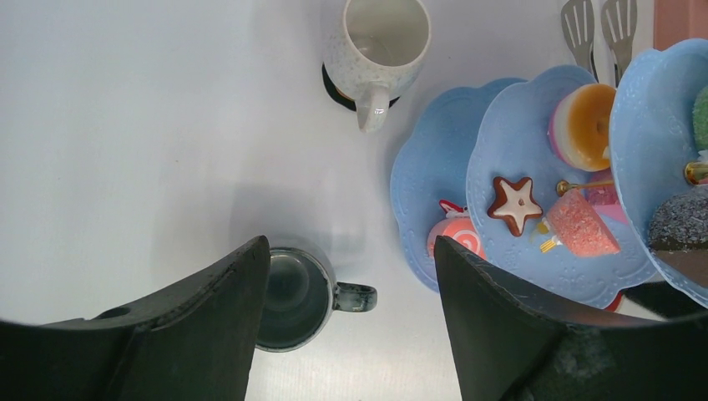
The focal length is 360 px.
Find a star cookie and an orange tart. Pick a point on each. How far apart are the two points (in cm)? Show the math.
Star cookie: at (514, 203), depth ~ 28.7 cm
Orange tart: at (584, 126), depth ~ 27.9 cm
Difference in the image plane ~ 7.9 cm
Depth difference = 28.7 - 27.9 = 0.8 cm
Total distance = sqrt(difference in the image plane**2 + depth difference**2) = sqrt(7.9**2 + 0.8**2) = 7.9 cm
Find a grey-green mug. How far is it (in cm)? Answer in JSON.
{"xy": [297, 296], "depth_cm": 35.0}
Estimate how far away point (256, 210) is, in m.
0.35
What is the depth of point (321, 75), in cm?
37.3
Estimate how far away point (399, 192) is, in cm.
37.4
